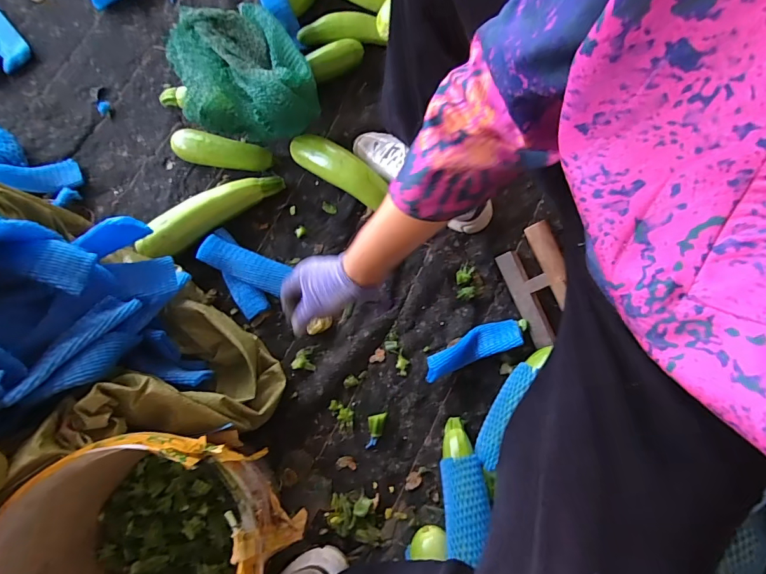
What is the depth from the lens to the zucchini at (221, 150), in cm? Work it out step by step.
Edge pixels: (169, 141), (272, 164)
Real span across the line of sight: about 18.5 cm
Span in the image = sqrt((272 - 169)^2 + (164 - 141)^2) = 106 px
Focal length: about 410 px
Depth = focal length * real span / span in the image = 410 * 18.5 / 106 = 71.6 cm
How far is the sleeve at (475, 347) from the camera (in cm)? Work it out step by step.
Edge pixels: (427, 366), (521, 327)
Real span across the line of sight: about 16.2 cm
Span in the image = sqrt((521 - 427)^2 + (366 - 327)^2) = 102 px
Depth = focal length * real span / span in the image = 410 * 16.2 / 102 = 65.1 cm
